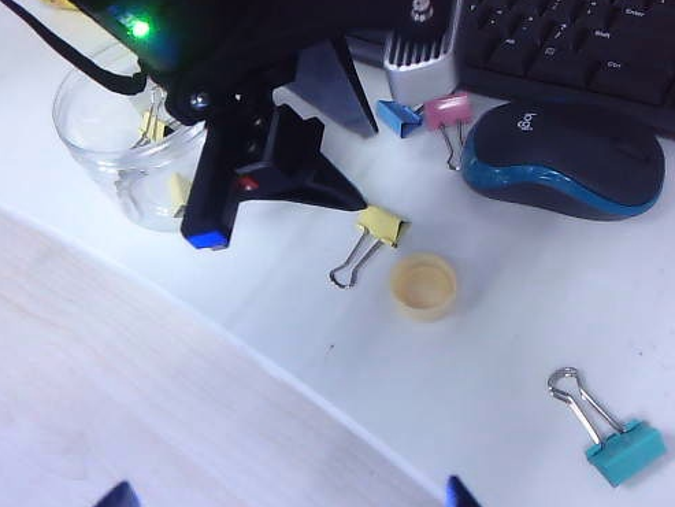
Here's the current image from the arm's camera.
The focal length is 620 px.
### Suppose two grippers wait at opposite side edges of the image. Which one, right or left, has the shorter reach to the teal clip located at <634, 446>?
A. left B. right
B

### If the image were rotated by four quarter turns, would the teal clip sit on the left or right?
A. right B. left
A

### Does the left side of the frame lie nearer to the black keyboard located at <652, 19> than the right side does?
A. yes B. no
B

